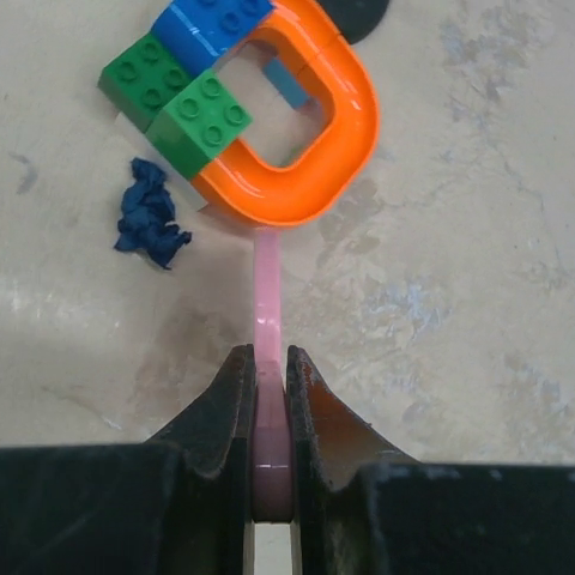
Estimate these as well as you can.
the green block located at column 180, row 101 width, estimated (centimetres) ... 3.1
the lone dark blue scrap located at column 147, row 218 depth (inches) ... 10.1
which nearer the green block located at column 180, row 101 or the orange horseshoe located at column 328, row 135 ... green block
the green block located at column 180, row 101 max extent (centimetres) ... 4.6
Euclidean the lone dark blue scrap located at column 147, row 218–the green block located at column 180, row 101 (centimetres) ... 5.9
